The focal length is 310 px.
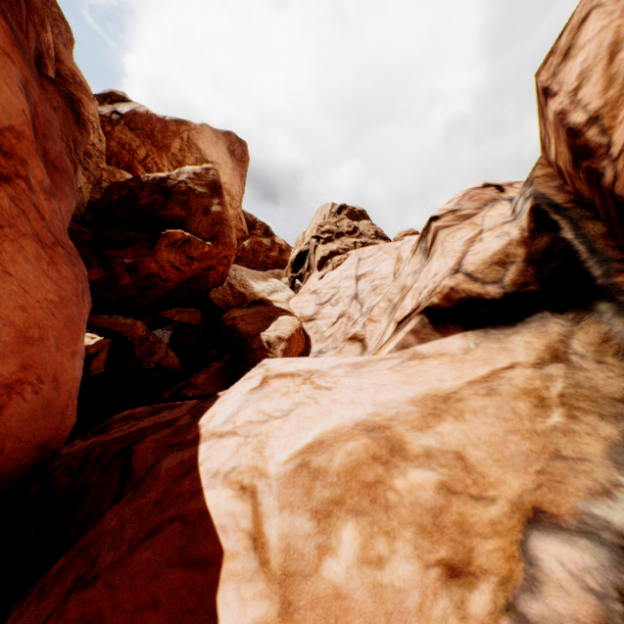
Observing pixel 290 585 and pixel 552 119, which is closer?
pixel 290 585

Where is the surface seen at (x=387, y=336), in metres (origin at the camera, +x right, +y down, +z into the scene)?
(1.91, 0.61, 7.95)

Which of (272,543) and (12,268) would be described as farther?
(12,268)

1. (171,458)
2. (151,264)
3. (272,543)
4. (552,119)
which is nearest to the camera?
(272,543)

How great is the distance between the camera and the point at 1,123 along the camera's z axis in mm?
6441

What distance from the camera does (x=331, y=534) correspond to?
3.27 metres

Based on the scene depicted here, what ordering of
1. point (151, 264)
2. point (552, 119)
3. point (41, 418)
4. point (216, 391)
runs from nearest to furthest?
point (552, 119) < point (41, 418) < point (151, 264) < point (216, 391)

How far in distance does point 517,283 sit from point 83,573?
26.3ft

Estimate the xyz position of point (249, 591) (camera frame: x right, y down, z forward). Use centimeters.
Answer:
(-59, 264, 296)

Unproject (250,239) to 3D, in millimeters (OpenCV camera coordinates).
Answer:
(-8437, -9947, 42837)

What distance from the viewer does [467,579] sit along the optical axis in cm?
295

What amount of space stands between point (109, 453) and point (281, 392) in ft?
10.8

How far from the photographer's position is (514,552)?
3074 millimetres

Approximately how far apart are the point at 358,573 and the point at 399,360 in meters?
3.53

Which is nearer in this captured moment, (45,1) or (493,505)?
(493,505)

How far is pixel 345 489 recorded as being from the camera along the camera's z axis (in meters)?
3.58

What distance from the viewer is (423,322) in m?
6.15

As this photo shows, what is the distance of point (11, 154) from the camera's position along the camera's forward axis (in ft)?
21.7

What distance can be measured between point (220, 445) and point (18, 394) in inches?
188

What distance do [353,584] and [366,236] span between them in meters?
32.0

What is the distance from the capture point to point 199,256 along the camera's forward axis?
74.7ft

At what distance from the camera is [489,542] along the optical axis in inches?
124

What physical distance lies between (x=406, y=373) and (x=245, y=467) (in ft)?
9.80
